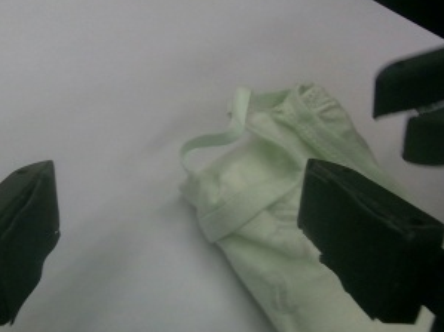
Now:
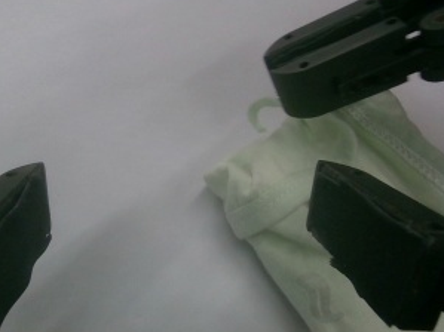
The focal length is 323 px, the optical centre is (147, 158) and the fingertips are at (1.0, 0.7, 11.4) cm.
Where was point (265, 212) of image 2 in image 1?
[231, 218]
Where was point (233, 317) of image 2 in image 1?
[206, 313]
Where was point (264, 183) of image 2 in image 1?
[230, 192]
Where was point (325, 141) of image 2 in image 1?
[284, 154]
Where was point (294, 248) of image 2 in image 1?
[257, 249]
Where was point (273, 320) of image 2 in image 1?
[241, 314]
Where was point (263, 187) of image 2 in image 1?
[229, 195]
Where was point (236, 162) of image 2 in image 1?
[208, 172]
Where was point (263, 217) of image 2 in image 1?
[229, 222]
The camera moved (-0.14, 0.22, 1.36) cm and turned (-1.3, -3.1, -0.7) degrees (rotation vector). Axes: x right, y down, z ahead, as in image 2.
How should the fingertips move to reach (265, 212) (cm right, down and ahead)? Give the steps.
Same point in image 1: (231, 218)
Lens distortion: small
Corrected for the turn = (231, 218) rotated by (1.3, 3.1, 0.7) degrees = (249, 212)
Parallax in x = 249 - 265 = -16 px
Pixels from centre = 249 - 147 = 102 px
Depth = (focal length * move right - pixels from centre * move ahead) / parallax = (323 * (-0.14) - 102 * 1.36) / (-16) = (-45.22 - 138.72) / (-16) = -183.94 / (-16) = 11.5 cm
Right of the camera = (x - centre x) * depth / focal length = (265 - 147) * 11.5 / 323 = 4.2 cm
Down from the camera = (y - centre y) * depth / focal length = (212 - 158) * 11.5 / 323 = 1.9 cm
Offset = (right, down, depth) - fingertips = (4.2, 1.9, 11.5) - (1.0, 0.7, 11.4) = (3.2, 1.2, 0.1) cm
Would closing now pinch that exact spot? maybe
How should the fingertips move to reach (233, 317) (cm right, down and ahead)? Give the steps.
Same point in image 1: (206, 313)
Lens distortion: small
Corrected for the turn = (206, 313) rotated by (1.3, 3.1, 0.7) degrees = (222, 307)
Parallax in x = 222 - 233 = -11 px
Pixels from centre = 222 - 147 = 75 px
Depth = (focal length * move right - pixels from centre * move ahead) / parallax = (323 * (-0.14) - 75 * 1.36) / (-11) = (-45.22 - 102) / (-11) = -147.22 / (-11) = 13.4 cm
Right of the camera = (x - centre x) * depth / focal length = (233 - 147) * 13.4 / 323 = 3.6 cm
Down from the camera = (y - centre y) * depth / focal length = (317 - 158) * 13.4 / 323 = 6.6 cm
Offset = (right, down, depth) - fingertips = (3.6, 6.6, 13.4) - (1.0, 0.7, 11.4) = (2.6, 5.9, 2.0) cm
Would closing now pinch that exact spot? no
